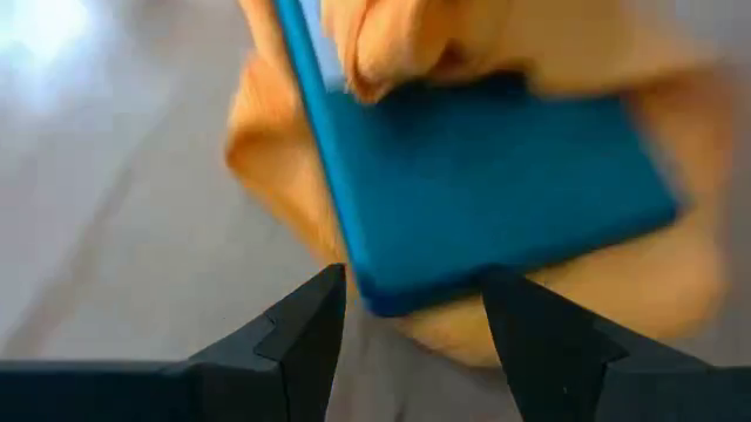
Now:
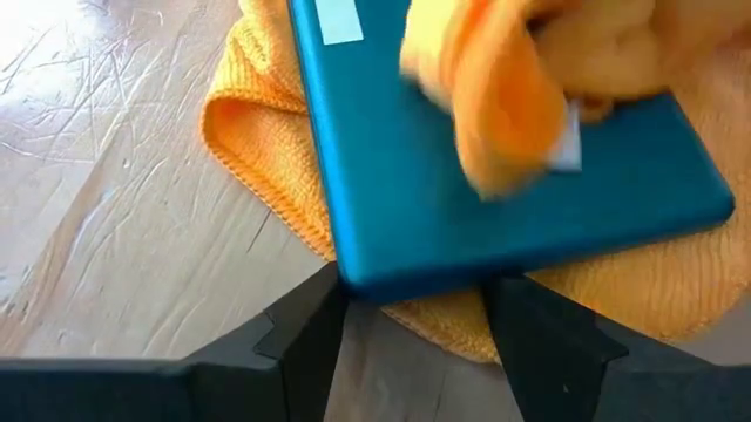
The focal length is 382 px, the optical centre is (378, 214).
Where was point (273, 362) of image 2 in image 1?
on the gripper
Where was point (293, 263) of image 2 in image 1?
[303, 274]
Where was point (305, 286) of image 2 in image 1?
on the gripper
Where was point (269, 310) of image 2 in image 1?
on the gripper
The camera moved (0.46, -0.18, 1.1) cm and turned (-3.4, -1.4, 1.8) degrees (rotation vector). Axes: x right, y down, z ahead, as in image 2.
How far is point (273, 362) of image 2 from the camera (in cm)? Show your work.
Same point in image 1: it moves with the camera, so can't triangulate
Estimated depth ≈ 5.6 cm
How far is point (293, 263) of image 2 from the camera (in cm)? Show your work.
Same point in image 1: (303, 274)
Lens distortion: small
Corrected for the turn = (303, 274) rotated by (3.4, 1.4, -1.8) degrees = (315, 253)
Shift in x = 315 - 293 = 22 px
Pixels from centre = 315 - 378 = -63 px
Depth = (focal length · move right - pixels from centre · move ahead) / shift = (382 · 0.46 - (-63) · 1.1) / 22 = (175.72 - (-69.3)) / 22 = 245.02 / 22 = 11.1 cm
